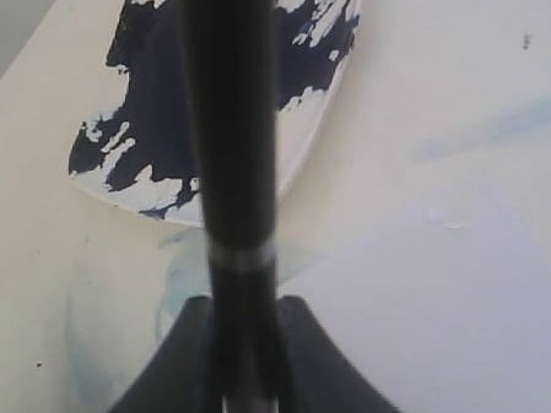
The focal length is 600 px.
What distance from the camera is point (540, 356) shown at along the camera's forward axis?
0.23m

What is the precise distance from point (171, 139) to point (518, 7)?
22.8 centimetres

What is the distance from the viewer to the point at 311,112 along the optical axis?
0.32m

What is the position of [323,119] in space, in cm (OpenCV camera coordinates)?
(2.4, -4.3, 29.9)

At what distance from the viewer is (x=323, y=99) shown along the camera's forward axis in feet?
1.02

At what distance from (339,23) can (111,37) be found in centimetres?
26.7

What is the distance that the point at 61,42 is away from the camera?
1.930 feet

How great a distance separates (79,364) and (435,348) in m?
0.27

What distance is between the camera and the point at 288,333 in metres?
0.10

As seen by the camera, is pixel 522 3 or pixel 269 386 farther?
pixel 522 3

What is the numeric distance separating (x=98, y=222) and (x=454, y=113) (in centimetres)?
28.2

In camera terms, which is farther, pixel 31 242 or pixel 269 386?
pixel 31 242

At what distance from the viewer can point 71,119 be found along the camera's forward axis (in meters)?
0.53

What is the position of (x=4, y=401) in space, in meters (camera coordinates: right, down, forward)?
(-0.213, 0.153, 0.472)

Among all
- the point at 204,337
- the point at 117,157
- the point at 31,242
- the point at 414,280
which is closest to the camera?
the point at 204,337

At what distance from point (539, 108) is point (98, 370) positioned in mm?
308

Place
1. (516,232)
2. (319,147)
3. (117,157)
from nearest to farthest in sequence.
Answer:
(516,232), (319,147), (117,157)

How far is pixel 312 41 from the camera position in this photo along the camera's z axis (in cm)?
34.1

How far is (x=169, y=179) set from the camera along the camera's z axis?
0.40 m

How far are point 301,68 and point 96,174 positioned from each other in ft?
0.60

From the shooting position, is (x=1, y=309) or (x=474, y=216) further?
(x=1, y=309)

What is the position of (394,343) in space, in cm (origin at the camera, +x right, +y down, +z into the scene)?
(5.1, 5.9, 26.6)

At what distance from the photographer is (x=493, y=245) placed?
0.816 ft
